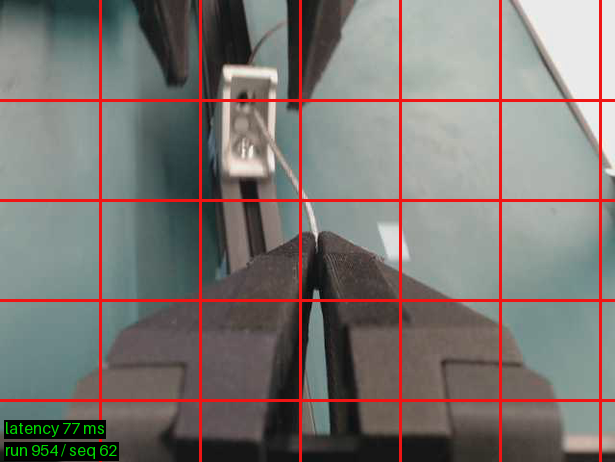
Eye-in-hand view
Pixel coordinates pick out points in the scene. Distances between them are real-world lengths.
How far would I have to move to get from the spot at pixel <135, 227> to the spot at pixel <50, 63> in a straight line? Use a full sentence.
In the real scene, the spot at pixel <135, 227> and the spot at pixel <50, 63> are separated by 9.8 cm, point to point.
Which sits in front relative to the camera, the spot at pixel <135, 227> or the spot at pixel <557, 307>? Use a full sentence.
Comparing how far the spot at pixel <135, 227> and the spot at pixel <557, 307> are from the camera, the nearer is the spot at pixel <557, 307>.
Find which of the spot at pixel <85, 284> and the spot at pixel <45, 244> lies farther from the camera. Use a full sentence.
Of the spot at pixel <85, 284> and the spot at pixel <45, 244>, the one with the larger depth is the spot at pixel <45, 244>.
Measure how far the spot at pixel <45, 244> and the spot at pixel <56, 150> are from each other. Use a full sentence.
A straight line from the spot at pixel <45, 244> to the spot at pixel <56, 150> would be 4.6 cm long.
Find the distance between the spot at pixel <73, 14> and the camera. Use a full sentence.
The distance from the camera to the spot at pixel <73, 14> is 29.8 cm.
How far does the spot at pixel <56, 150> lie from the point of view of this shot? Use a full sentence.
The spot at pixel <56, 150> lies at roughly 24.8 cm from the camera.
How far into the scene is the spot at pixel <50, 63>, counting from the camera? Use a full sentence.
The spot at pixel <50, 63> lies at roughly 27.5 cm from the camera.
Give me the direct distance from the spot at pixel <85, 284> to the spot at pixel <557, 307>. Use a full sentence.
From the spot at pixel <85, 284> to the spot at pixel <557, 307> it is 9.1 cm.
